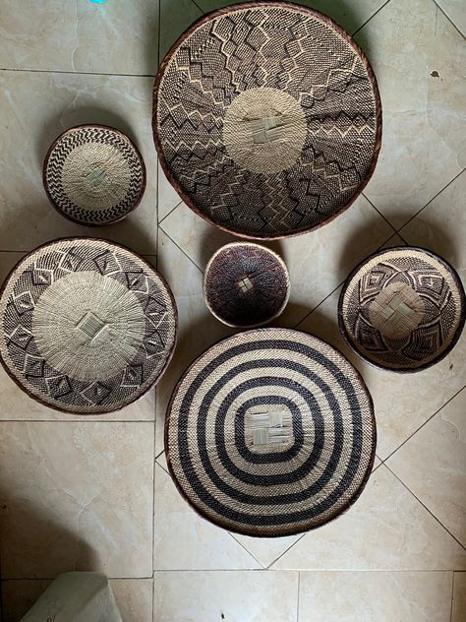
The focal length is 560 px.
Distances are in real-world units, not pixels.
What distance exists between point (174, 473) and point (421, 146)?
1219mm

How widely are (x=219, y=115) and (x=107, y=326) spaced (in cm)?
69

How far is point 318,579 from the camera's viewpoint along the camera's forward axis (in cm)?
173

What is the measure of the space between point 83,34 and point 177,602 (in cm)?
174

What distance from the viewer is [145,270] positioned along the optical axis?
1.56 metres

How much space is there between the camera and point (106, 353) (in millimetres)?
1590

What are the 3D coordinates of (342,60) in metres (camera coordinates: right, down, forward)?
(0.31, -0.70, 1.55)

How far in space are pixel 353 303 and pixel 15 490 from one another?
45.5 inches

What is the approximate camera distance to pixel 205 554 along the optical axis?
5.61 ft

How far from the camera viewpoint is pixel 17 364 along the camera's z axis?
5.05 feet

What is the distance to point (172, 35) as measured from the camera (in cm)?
166

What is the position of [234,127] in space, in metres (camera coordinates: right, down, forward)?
(0.00, -0.53, 1.61)

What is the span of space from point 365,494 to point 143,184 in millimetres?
1148

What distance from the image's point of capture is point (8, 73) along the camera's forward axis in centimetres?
164

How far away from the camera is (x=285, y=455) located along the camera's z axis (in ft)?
5.37

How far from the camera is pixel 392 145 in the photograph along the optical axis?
169 centimetres

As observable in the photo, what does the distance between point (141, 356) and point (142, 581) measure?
2.34 ft

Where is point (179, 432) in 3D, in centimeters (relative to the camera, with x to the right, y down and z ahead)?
(-15, 35, 159)
